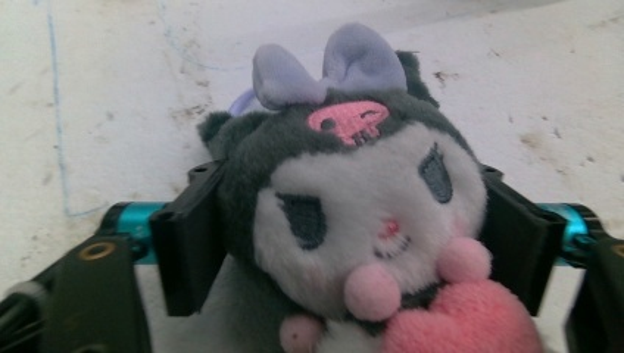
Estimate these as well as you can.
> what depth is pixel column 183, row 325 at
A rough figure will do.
Estimated at 10 centimetres.
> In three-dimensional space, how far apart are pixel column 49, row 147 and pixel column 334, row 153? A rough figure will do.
About 12 centimetres apart.
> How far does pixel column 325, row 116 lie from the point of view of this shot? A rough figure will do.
It's 8 centimetres away.
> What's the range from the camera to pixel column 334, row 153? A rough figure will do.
About 7 centimetres from the camera.
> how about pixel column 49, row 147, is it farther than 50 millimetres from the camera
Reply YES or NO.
YES.
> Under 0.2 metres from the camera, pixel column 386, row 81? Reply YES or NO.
YES.
